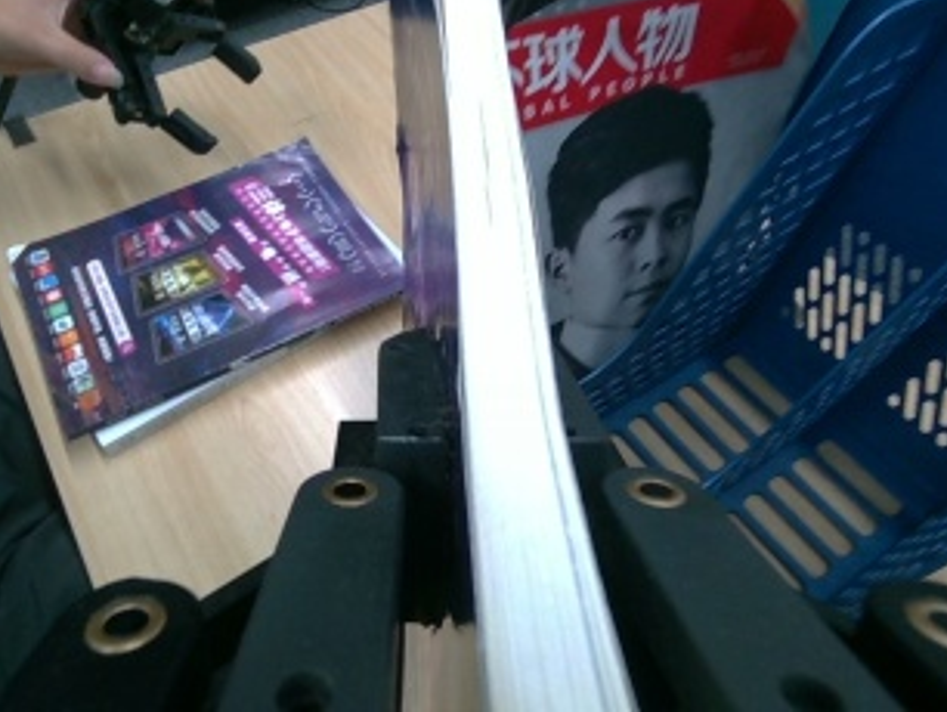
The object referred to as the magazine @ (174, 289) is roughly 26 centimetres long.
